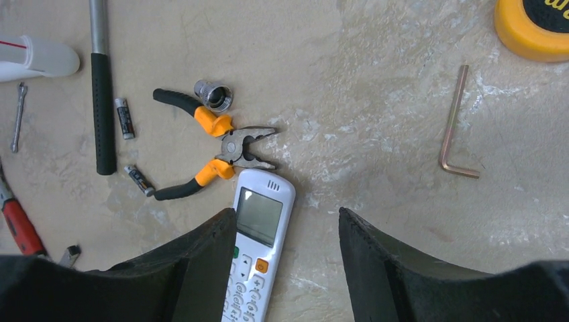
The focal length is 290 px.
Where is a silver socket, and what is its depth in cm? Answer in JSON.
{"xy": [214, 93], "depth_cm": 22.4}
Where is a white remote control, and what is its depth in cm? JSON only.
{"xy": [266, 194], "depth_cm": 20.9}
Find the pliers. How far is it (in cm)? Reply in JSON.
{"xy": [235, 137], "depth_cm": 22.8}
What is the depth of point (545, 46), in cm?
13.3
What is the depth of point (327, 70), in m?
0.201
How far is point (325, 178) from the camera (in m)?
0.210
